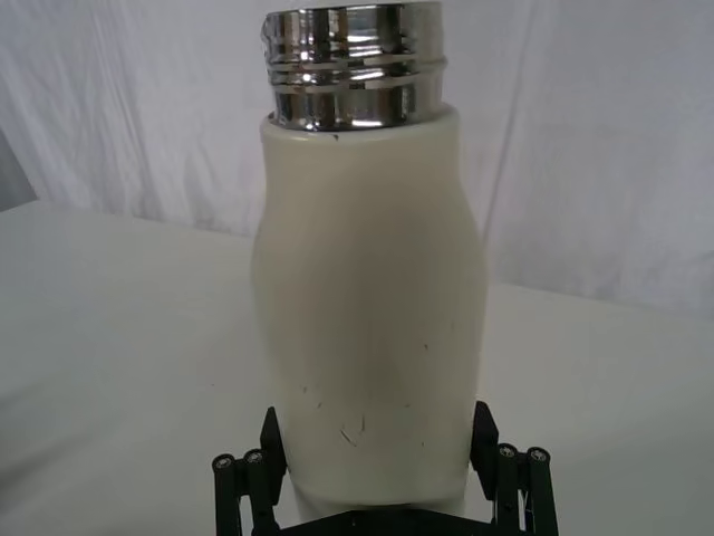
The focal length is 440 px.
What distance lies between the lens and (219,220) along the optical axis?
63.6 cm

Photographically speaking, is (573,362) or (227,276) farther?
(227,276)

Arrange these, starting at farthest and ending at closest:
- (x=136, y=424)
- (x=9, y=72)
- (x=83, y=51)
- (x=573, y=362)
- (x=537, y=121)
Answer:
(x=9, y=72) > (x=83, y=51) > (x=537, y=121) > (x=573, y=362) > (x=136, y=424)

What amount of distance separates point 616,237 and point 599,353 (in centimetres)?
13.6

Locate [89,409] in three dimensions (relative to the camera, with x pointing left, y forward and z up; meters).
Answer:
(0.194, 0.309, -0.095)

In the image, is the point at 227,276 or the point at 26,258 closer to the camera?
the point at 227,276

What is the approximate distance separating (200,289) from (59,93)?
0.459 m

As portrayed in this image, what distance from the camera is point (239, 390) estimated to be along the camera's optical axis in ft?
1.047

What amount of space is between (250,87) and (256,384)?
35.7 cm

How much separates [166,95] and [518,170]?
0.452 meters

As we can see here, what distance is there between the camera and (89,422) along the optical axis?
0.299m

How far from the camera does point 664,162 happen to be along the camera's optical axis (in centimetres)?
36.7

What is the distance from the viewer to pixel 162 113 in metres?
0.587

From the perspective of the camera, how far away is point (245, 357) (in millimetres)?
351

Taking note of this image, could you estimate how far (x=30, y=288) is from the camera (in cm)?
47.3

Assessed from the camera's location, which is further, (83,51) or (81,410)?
(83,51)

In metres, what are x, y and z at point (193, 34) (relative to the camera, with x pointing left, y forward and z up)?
(0.198, 0.511, 0.283)

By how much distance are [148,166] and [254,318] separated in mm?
388

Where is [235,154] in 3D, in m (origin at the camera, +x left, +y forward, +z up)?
(0.163, 0.566, 0.156)

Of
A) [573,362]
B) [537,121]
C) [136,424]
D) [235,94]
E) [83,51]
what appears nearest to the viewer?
[136,424]

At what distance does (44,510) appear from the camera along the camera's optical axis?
0.798 ft

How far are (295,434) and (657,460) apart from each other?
0.229 metres

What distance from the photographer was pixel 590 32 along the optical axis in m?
0.344
